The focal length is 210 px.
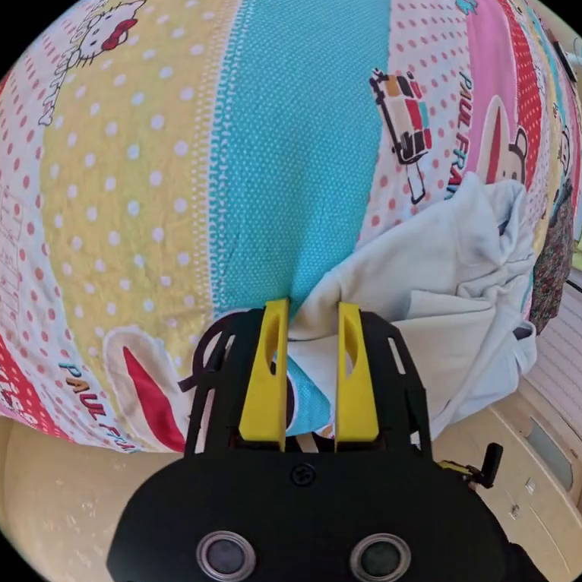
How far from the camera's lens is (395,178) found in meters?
0.099

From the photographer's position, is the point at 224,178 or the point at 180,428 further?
the point at 180,428

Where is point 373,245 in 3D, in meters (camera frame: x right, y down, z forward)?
(0.045, -0.025, 0.111)

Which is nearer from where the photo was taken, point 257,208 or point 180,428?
point 257,208

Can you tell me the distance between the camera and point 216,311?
0.105m

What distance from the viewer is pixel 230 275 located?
10.0 cm

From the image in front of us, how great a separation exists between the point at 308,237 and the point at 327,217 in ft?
0.045

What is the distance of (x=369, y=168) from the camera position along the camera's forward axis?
0.305ft

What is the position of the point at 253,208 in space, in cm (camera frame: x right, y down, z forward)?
(-1.7, -3.6, 9.0)

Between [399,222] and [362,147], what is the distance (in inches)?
1.93

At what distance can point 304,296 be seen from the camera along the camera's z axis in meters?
0.119

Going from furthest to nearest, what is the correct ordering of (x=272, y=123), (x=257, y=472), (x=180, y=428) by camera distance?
(x=180, y=428), (x=272, y=123), (x=257, y=472)

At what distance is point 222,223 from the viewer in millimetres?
89

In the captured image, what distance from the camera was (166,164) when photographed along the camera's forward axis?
0.231 feet

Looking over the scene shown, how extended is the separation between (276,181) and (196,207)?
0.116 feet

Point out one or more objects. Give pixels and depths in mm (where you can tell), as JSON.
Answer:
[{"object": "white long sleeve", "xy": [439, 278]}, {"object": "cartoon-print bed sheet", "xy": [172, 163], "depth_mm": 71}, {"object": "pale cabinet", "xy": [553, 460]}]

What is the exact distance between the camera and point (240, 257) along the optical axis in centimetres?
9.8

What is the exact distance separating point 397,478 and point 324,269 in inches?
3.83
